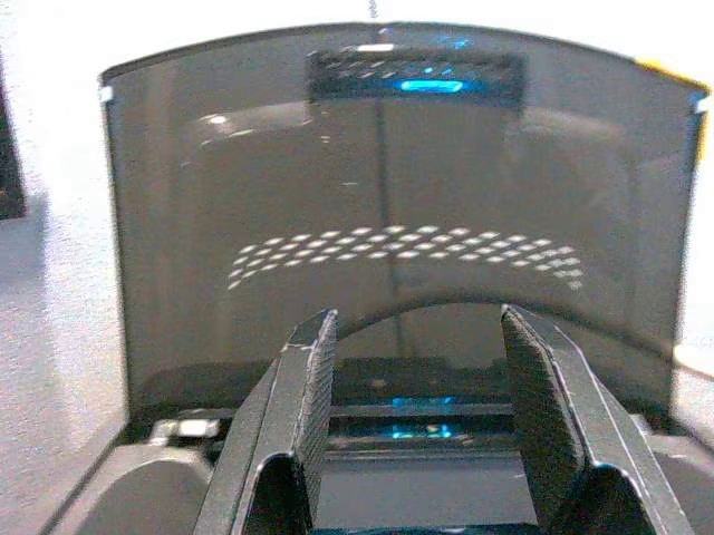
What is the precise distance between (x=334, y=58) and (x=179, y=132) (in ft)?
0.378

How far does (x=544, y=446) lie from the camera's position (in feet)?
0.254

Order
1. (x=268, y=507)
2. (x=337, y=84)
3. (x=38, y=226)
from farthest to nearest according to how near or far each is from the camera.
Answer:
1. (x=38, y=226)
2. (x=337, y=84)
3. (x=268, y=507)

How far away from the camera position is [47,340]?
19.32 inches

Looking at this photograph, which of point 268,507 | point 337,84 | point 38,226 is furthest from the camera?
point 38,226

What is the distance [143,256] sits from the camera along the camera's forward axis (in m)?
0.324

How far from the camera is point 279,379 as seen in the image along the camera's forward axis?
0.080 metres

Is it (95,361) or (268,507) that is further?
(95,361)

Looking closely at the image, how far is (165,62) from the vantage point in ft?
0.979

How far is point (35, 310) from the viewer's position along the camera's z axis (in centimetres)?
47.1

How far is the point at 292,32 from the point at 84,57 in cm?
25.5

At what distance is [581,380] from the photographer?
0.076m

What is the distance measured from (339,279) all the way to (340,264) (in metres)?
0.011

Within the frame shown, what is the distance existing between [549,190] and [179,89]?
0.878ft

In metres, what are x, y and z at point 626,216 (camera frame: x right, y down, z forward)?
(0.199, -0.038, 0.339)

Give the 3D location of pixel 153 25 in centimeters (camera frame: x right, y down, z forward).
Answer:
(-19.2, -22.6, 42.2)

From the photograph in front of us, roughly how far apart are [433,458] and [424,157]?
0.225 metres

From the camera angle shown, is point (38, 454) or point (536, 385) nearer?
point (536, 385)

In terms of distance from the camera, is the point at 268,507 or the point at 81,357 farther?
the point at 81,357

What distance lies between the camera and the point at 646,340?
35.9cm

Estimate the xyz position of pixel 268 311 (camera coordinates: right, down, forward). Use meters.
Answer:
(-0.069, 0.033, 0.346)

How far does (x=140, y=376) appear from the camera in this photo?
1.121ft

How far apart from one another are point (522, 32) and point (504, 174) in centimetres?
9.3
